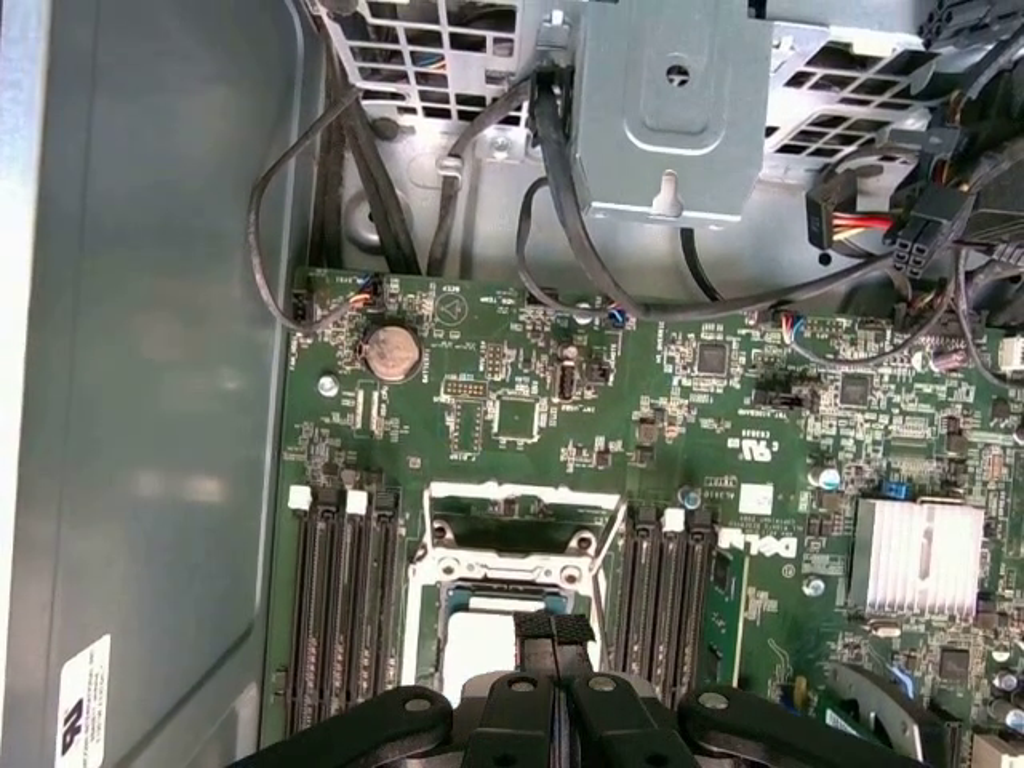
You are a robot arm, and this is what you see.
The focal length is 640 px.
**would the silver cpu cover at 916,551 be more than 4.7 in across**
nope

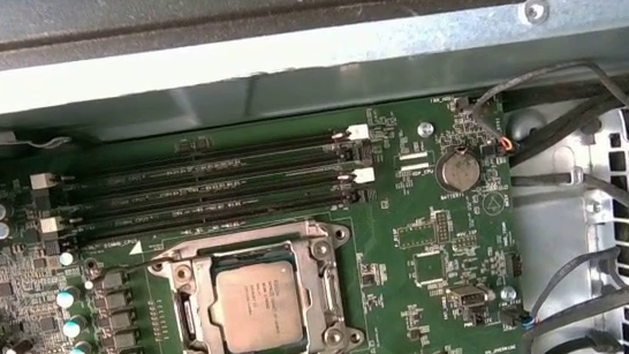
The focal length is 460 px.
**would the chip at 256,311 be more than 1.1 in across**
yep

